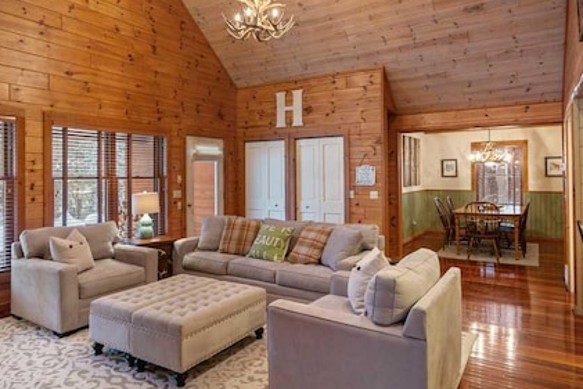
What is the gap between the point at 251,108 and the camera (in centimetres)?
726

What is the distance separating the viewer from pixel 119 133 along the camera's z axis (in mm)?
5395

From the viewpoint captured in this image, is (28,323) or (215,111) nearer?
(28,323)

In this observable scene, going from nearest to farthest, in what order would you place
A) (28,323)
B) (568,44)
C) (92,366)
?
(92,366), (28,323), (568,44)

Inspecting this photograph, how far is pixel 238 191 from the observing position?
7436 mm

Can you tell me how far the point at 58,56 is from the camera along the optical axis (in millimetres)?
4617

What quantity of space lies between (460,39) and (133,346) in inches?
199

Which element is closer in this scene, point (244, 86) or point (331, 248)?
point (331, 248)

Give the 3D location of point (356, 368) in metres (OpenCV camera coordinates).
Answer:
(0.34, 0.93, 2.25)

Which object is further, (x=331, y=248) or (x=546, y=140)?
(x=546, y=140)

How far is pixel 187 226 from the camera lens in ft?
21.4

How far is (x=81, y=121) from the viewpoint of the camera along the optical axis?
4.87m

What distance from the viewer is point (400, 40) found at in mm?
5487

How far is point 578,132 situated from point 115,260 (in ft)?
16.3

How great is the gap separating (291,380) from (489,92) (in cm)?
514

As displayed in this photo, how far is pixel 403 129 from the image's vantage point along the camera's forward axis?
22.2 ft

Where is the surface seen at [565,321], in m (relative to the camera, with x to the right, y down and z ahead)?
(2.63, 1.21, 4.07)

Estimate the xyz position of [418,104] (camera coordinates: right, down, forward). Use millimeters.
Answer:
(2037, -1458, 6490)

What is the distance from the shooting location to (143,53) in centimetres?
563

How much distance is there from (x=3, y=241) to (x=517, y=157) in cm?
954

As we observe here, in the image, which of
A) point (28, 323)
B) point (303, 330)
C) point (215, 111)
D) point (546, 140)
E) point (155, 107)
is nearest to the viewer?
point (303, 330)

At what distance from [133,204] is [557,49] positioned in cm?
573

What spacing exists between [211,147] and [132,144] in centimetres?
155
